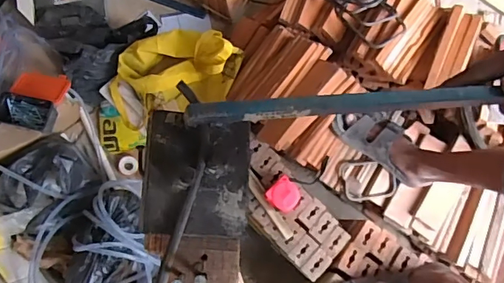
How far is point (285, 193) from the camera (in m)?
1.020
